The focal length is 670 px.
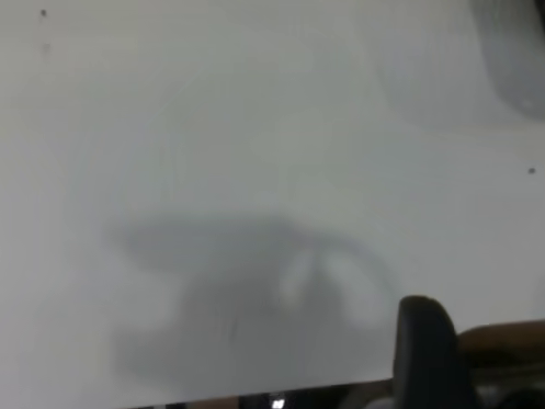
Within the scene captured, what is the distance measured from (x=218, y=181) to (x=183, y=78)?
6.4 cm

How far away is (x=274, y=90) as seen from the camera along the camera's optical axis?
395mm

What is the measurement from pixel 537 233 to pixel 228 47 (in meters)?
0.21

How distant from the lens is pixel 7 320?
38.6 centimetres

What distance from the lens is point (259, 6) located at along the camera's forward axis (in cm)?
39.7

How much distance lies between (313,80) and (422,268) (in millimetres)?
128

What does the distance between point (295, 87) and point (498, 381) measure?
208 millimetres

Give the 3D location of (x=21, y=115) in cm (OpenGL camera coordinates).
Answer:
(-14.4, 5.1, -39.0)

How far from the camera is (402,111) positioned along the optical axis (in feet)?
1.30

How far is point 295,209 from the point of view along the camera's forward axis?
1.285 feet

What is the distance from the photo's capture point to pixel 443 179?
1.297ft

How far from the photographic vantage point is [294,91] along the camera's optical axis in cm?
39.5

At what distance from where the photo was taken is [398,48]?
1.307ft

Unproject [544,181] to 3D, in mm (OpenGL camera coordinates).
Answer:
(161, 14, -398)

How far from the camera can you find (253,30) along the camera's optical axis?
396mm

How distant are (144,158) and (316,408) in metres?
0.18

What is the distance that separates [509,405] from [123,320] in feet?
0.74

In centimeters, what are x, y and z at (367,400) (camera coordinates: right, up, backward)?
(5.5, -11.3, -39.0)
